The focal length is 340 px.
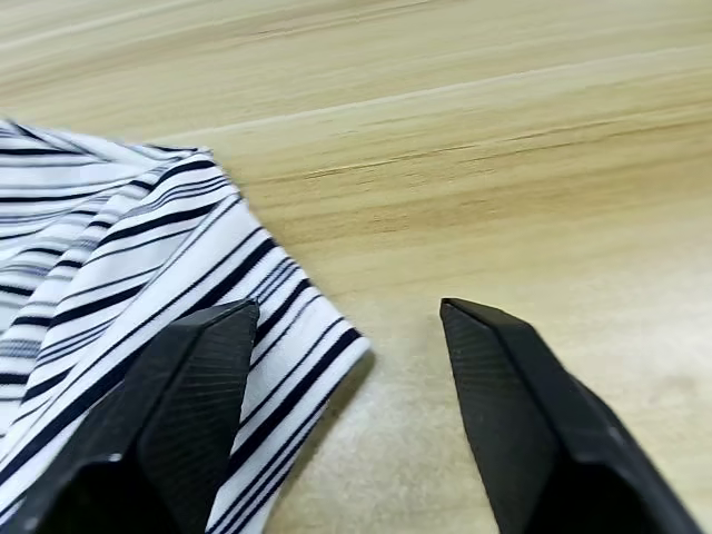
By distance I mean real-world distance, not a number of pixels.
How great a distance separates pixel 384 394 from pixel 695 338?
0.284 feet

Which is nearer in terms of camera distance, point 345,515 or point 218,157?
point 345,515

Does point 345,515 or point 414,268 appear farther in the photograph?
point 414,268

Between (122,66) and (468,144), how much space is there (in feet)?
0.712

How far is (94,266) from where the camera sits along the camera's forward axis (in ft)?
0.363

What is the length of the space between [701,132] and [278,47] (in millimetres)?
205

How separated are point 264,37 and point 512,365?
0.232 metres

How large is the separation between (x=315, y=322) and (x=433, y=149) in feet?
0.285

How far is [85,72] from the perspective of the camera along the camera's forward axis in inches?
8.29

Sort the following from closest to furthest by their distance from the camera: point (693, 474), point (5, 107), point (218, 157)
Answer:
1. point (693, 474)
2. point (218, 157)
3. point (5, 107)

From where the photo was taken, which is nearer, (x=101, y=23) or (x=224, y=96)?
(x=224, y=96)

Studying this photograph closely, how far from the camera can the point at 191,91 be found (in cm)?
18.0

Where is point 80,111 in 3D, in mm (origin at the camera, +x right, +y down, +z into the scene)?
(-149, -96, 183)

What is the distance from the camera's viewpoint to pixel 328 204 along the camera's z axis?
0.129m

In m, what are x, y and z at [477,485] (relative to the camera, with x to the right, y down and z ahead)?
(0.030, 0.048, 0.083)

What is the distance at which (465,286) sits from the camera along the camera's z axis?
4.17 inches

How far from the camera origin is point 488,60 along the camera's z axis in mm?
161

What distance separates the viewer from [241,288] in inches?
4.36

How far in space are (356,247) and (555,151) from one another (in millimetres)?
87

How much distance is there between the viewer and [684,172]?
0.119 meters

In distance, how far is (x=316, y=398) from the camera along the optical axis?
0.305 ft

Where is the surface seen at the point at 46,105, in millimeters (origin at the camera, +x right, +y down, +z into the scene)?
(-181, -107, 195)

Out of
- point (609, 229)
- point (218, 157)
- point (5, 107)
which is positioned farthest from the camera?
point (5, 107)
